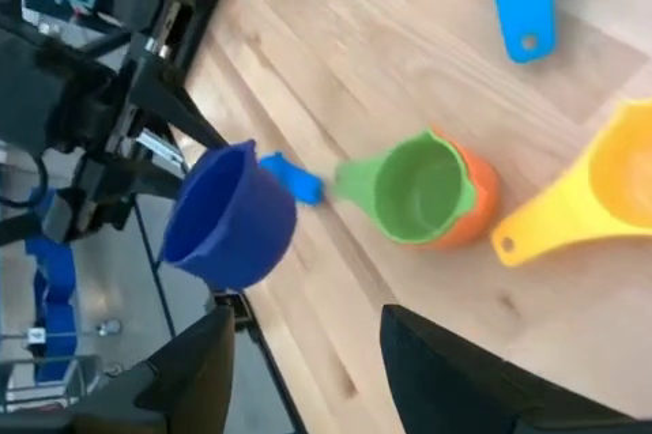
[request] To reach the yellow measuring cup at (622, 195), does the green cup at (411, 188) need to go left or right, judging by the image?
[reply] right
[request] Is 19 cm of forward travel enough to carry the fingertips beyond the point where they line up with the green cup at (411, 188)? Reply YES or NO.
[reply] NO.
